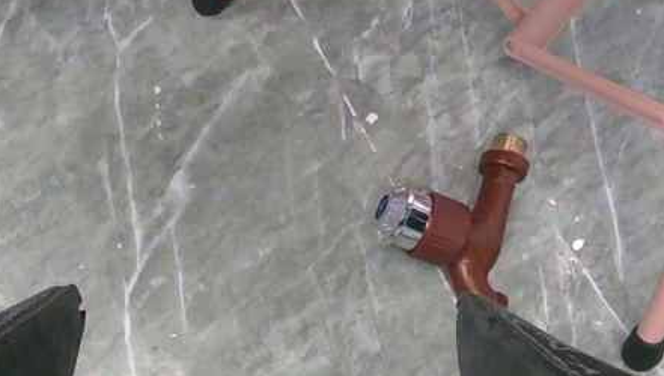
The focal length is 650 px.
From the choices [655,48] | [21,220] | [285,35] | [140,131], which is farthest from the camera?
[655,48]

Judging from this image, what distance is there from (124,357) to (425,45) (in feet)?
0.851

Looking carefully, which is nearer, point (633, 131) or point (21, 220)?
point (21, 220)

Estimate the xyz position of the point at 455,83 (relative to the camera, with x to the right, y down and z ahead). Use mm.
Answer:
(76, -64, 413)

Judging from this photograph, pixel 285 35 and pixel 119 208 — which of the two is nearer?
pixel 119 208

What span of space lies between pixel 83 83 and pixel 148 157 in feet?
0.197

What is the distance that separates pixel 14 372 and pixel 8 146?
0.284 meters

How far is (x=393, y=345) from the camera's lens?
35.5 centimetres

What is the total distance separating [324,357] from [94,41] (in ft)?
0.754

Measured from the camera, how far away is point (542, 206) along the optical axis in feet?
1.297

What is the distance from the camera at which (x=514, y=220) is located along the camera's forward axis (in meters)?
0.390

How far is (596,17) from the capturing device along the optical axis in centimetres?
44.5

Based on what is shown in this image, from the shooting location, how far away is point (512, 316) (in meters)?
0.124

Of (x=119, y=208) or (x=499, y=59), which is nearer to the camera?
(x=119, y=208)

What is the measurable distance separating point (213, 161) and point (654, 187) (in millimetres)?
269

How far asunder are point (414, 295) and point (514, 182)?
0.280ft

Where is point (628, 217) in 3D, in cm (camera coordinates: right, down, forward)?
(17.8, 1.8, 40.1)

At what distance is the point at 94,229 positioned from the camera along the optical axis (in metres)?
0.350

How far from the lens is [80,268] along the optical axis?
0.343 m

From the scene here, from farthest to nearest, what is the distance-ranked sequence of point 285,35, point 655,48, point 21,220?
point 655,48
point 285,35
point 21,220

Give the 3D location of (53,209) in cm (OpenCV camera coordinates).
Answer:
(-15.4, 1.2, 35.0)

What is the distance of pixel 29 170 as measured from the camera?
0.355m

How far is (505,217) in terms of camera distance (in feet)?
1.211
